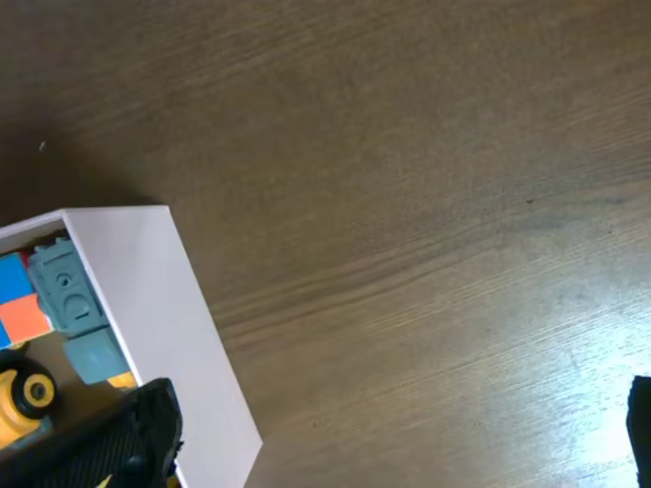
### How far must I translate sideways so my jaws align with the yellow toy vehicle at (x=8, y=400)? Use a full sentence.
Centering the tool tip on the yellow toy vehicle at (x=8, y=400) calls for a sideways translation of 24.2 cm left.

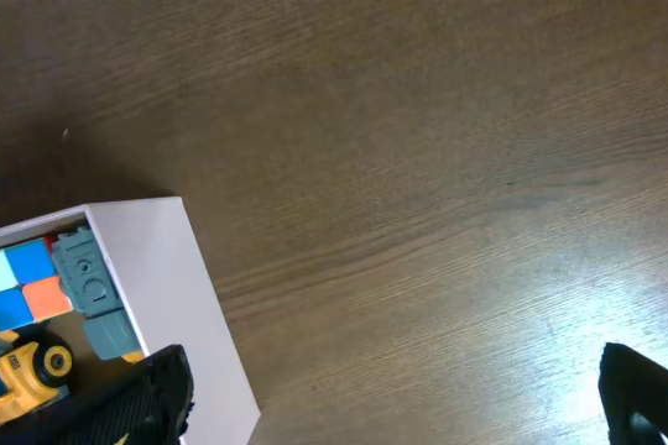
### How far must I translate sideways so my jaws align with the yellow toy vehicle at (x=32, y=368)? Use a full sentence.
Centering the tool tip on the yellow toy vehicle at (x=32, y=368) calls for a sideways translation of 24.3 cm left.

